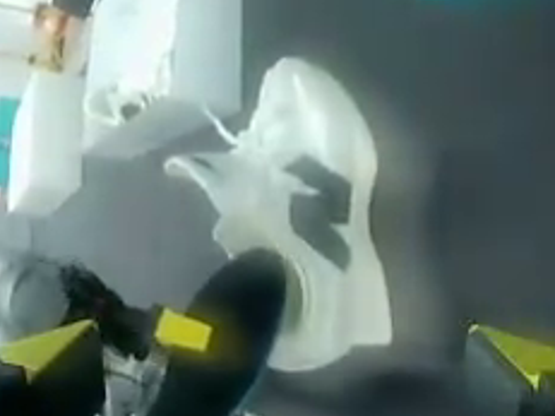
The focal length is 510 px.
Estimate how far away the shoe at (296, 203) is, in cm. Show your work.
True size ≈ 22.5 cm
Edges: (252, 119), (371, 344)
Apparent size = sqrt((371 - 252)^2 + (344 - 119)^2) = 255 px
Distance = focal length * true size / apparent size = 510 * 22.5 / 255 = 45.0 cm
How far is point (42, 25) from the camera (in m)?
4.286
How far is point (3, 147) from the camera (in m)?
1.714
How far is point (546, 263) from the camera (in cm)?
30.8
